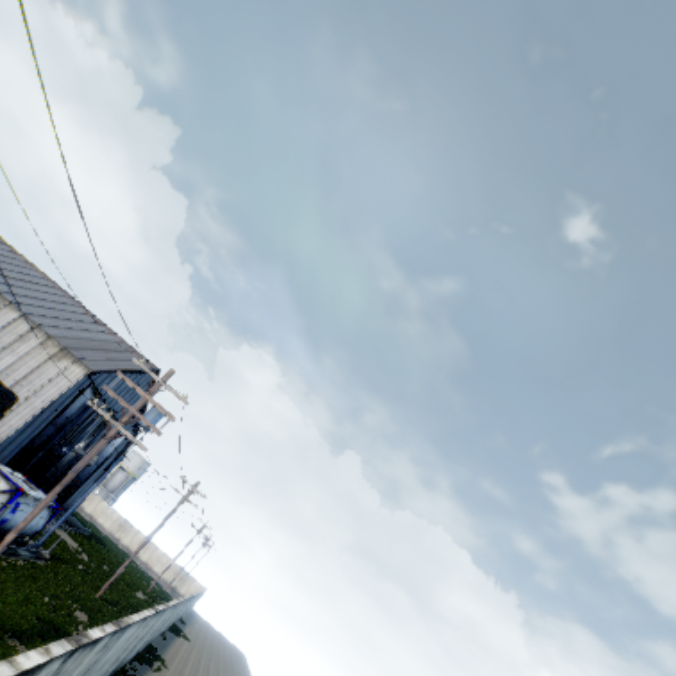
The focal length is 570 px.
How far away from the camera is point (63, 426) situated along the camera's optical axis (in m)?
47.5

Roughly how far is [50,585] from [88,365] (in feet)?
67.4

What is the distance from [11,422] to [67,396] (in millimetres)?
4941

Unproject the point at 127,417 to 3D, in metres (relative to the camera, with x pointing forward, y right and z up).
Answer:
(17.36, -6.60, -2.61)

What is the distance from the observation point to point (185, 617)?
63.6 meters

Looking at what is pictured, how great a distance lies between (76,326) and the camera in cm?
5050

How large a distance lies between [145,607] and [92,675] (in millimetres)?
36486

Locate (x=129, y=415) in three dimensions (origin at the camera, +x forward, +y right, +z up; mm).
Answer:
(17401, -6560, -2558)

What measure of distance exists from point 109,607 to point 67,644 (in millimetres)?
32650

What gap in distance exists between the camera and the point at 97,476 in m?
62.1

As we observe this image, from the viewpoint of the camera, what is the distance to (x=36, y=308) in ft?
156

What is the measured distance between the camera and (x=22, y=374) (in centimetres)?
4165

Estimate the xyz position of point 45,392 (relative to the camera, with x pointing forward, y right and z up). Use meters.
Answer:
(41.48, -22.03, -4.36)

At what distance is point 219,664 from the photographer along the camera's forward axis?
50.1m

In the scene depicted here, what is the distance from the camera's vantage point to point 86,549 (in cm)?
4897

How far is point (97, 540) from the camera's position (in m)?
62.2
